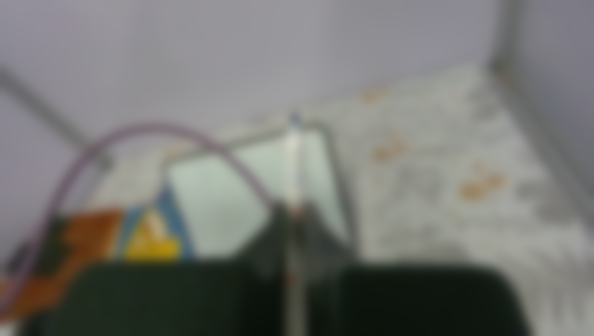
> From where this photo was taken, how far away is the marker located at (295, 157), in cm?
approx. 13.0 cm
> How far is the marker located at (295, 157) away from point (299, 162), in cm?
approx. 0.3 cm
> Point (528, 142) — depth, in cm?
approx. 52.4 cm
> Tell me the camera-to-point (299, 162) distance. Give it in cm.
approx. 13.0 cm
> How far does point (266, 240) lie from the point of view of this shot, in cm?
approx. 9.4 cm
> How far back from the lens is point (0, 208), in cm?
approx. 73.8 cm
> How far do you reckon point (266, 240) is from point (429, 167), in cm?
approx. 52.2 cm
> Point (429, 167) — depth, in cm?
approx. 55.3 cm
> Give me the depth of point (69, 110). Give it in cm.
approx. 87.9 cm
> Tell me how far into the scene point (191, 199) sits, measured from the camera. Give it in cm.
approx. 51.2 cm
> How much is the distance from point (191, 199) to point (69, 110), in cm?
approx. 65.4 cm
